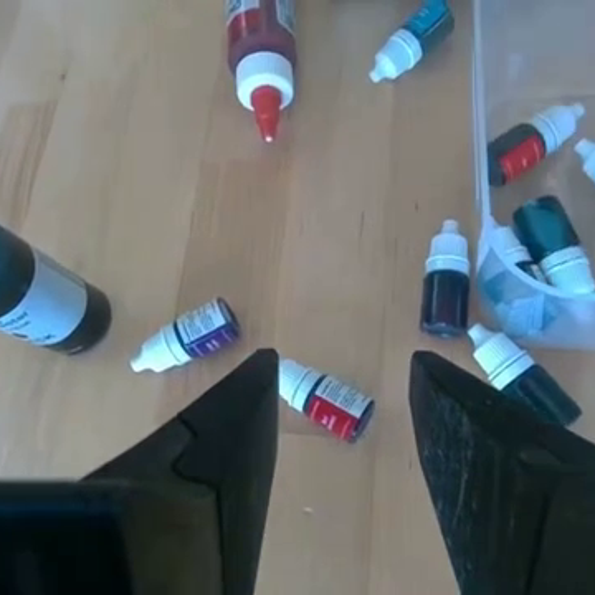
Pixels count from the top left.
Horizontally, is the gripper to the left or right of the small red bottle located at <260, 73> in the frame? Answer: right
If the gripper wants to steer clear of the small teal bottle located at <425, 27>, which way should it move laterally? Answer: left
